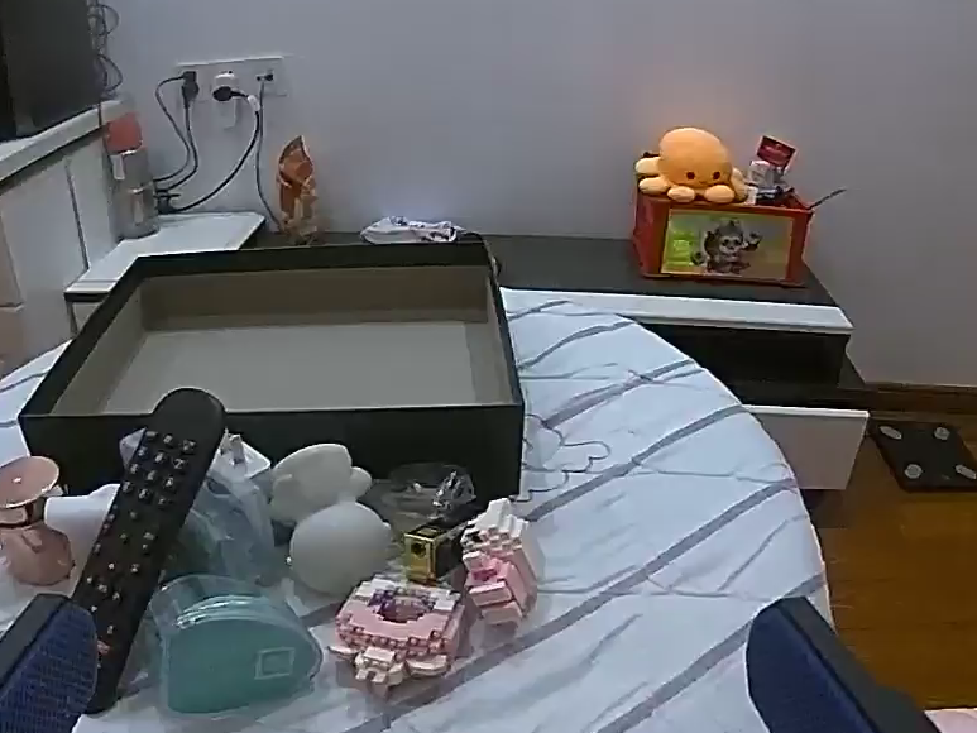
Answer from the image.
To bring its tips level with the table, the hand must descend 16.9 cm.
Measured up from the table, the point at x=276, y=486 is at 3.6 cm.
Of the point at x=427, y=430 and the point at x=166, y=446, the point at x=427, y=430 is lower.
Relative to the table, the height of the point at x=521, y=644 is 0.0 cm.
